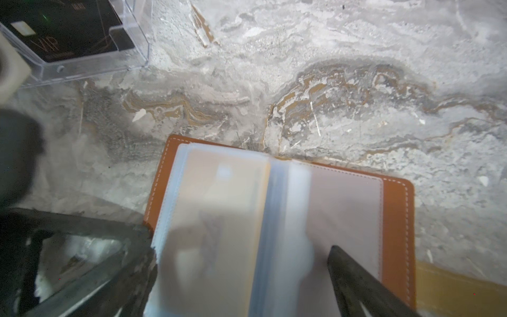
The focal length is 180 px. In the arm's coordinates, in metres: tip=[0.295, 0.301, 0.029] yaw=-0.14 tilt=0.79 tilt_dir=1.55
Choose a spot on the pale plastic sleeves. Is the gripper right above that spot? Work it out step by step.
Pale plastic sleeves: at (277, 214)
Where the gripper would land: (240, 255)
Offset right in the image ≈ 0.021 m
Offset up in the image ≈ 0.020 m
Image right, in the arm's axes = (cos(yaw), sin(yaw)) = (cos(-0.14), sin(-0.14)) = (0.990, -0.140)
Image up, in the arm's axes = (-sin(yaw), cos(yaw)) = (0.140, 0.990)
Move = offset right × image right + offset up × image up = 0.021 × (0.990, -0.140) + 0.020 × (0.140, 0.990) = (0.024, 0.017) m
Target = tip + move = (0.295, 0.301) + (0.024, 0.017) = (0.319, 0.318) m
Distance to move = √(0.024² + 0.017²) = 0.029 m
Lined up (within 0.02 m)? 0.029 ≥ 0.02, so no
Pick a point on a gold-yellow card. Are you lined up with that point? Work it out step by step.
Gold-yellow card: at (219, 203)
Where the gripper would land: (240, 255)
Offset right in the image ≈ -0.013 m
Offset up in the image ≈ 0.026 m
Image right, in the arm's axes = (cos(yaw), sin(yaw)) = (cos(-0.14), sin(-0.14)) = (0.990, -0.140)
Image up, in the arm's axes = (-sin(yaw), cos(yaw)) = (0.140, 0.990)
Move = offset right × image right + offset up × image up = -0.013 × (0.990, -0.140) + 0.026 × (0.140, 0.990) = (-0.009, 0.028) m
Target = tip + move = (0.295, 0.301) + (-0.009, 0.028) = (0.286, 0.329) m
Distance to move = √((-0.009)² + 0.028²) = 0.029 m
Lined up (within 0.02 m)? 0.029 ≥ 0.02, so no
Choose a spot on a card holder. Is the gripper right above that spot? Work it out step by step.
Card holder: at (398, 219)
Where the gripper would land: (240, 255)
Offset right in the image ≈ 0.087 m
Offset up in the image ≈ 0.017 m
Image right, in the arm's axes = (cos(yaw), sin(yaw)) = (cos(-0.14), sin(-0.14)) = (0.990, -0.140)
Image up, in the arm's axes = (-sin(yaw), cos(yaw)) = (0.140, 0.990)
Move = offset right × image right + offset up × image up = 0.087 × (0.990, -0.140) + 0.017 × (0.140, 0.990) = (0.089, 0.005) m
Target = tip + move = (0.295, 0.301) + (0.089, 0.005) = (0.384, 0.306) m
Distance to move = √(0.089² + 0.005²) = 0.089 m
Lined up (within 0.02 m)? 0.089 ≥ 0.02, so no
